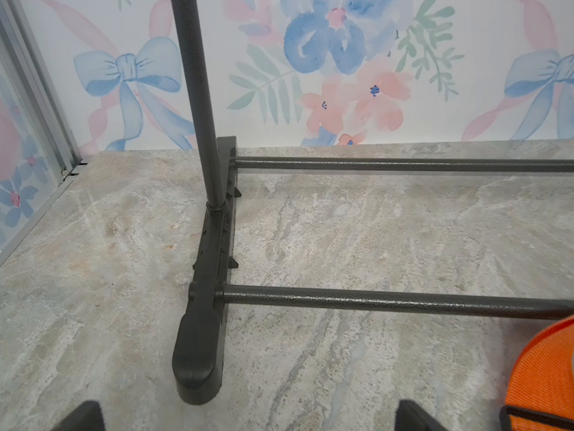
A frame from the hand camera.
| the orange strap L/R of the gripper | Right |
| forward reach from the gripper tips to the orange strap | 5.6 centimeters |
